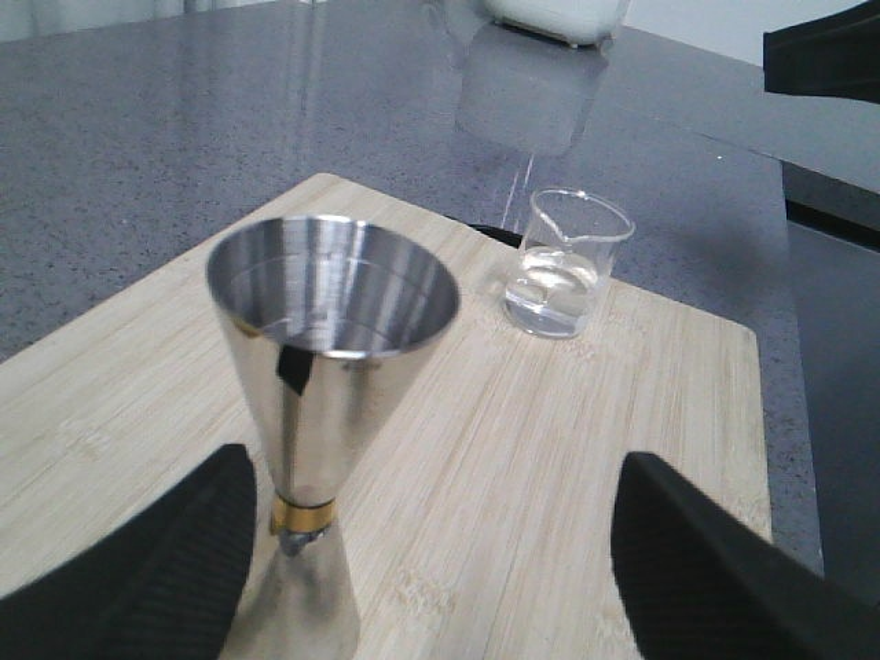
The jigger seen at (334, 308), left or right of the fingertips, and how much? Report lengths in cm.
left: 2.2
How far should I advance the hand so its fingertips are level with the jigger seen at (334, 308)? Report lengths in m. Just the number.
0.041
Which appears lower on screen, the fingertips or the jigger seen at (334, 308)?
the fingertips
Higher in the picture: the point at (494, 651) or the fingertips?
the fingertips
